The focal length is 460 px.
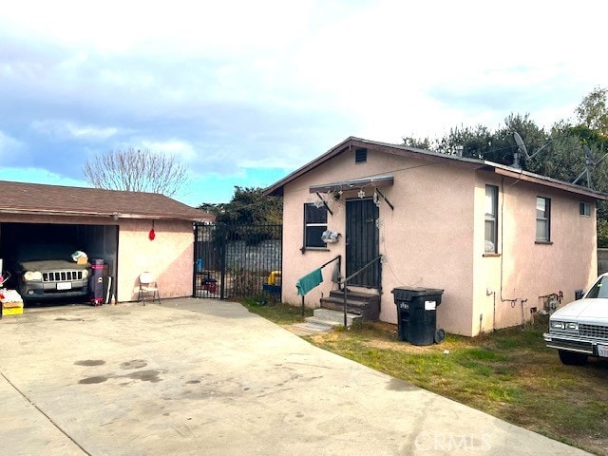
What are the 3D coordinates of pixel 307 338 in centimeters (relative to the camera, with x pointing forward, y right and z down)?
(872, 6, 209)

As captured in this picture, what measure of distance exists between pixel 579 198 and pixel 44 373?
44.6 feet

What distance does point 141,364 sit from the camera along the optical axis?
22.6 ft

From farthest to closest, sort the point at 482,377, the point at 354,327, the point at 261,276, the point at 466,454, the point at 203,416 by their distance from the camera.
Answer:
the point at 261,276 > the point at 354,327 > the point at 482,377 > the point at 203,416 > the point at 466,454

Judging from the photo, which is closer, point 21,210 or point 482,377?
point 482,377

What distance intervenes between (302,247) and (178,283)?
4.39 metres

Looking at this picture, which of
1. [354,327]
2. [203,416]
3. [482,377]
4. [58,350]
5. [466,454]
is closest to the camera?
[466,454]

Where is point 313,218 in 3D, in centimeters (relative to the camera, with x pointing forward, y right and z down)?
(1249, 24, -27)

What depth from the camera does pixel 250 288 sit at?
14766 millimetres

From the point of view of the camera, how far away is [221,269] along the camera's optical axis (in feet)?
46.5

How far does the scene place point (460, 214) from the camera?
9.18 meters

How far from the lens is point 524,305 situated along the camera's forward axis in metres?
10.6

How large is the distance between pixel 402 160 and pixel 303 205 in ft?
11.1

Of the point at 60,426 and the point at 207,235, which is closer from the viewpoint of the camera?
the point at 60,426

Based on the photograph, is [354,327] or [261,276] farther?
[261,276]

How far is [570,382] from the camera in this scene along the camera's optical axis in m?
6.29

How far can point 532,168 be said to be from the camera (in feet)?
71.8

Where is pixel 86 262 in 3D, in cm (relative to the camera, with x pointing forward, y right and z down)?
(1300, -611, 98)

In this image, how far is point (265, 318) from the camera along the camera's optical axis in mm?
10828

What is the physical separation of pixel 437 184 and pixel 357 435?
250 inches

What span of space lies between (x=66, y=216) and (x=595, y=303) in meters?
11.8

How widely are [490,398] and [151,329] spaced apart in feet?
21.9

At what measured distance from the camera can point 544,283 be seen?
11422 millimetres
